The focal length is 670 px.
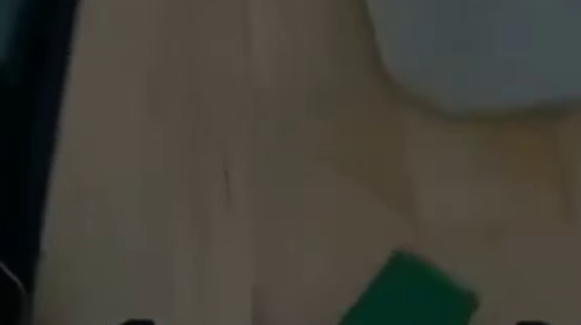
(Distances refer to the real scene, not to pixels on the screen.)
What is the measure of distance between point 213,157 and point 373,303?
66 millimetres

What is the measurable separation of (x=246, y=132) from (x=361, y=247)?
1.97 inches

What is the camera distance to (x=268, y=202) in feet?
0.612

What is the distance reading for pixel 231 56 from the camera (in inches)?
8.55

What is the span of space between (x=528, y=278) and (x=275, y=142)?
0.080 meters

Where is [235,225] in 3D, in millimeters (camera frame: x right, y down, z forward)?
(-15, 17, 182)

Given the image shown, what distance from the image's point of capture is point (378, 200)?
0.616 feet

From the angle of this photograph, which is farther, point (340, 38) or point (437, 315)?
point (340, 38)

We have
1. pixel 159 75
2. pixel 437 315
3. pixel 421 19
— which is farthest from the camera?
pixel 159 75

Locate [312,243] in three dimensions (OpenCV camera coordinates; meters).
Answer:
(0.006, 0.022, 0.180)

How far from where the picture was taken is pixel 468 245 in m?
0.180

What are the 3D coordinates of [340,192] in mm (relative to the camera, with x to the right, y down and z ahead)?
(14, 9, 189)

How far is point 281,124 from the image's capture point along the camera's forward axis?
202mm

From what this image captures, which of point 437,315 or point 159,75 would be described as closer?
point 437,315

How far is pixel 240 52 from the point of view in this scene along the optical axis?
0.715ft

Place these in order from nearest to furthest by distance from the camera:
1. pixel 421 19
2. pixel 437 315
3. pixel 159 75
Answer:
pixel 437 315 → pixel 421 19 → pixel 159 75

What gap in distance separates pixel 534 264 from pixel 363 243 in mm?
46

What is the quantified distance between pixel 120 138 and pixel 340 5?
88 mm

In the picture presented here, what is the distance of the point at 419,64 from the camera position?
195 millimetres

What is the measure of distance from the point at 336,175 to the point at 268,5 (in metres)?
0.071

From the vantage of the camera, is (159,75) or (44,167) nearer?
(44,167)

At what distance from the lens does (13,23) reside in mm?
224

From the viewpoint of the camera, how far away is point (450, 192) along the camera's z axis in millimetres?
190
